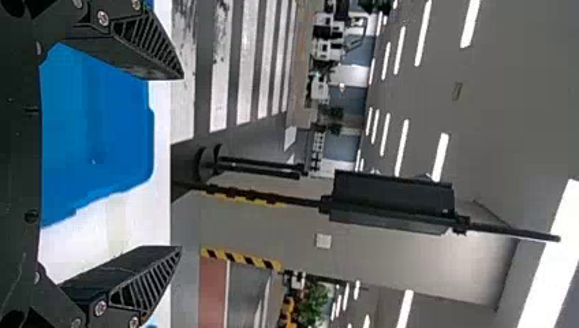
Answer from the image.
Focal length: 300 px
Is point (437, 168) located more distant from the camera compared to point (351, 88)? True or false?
False.
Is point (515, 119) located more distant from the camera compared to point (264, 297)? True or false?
False.
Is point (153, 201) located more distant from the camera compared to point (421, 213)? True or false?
False.
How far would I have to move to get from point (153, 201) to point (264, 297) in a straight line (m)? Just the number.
6.79
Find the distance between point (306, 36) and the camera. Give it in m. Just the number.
6.97
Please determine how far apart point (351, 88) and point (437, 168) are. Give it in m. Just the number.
9.06
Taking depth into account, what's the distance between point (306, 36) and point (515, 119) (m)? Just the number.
5.31
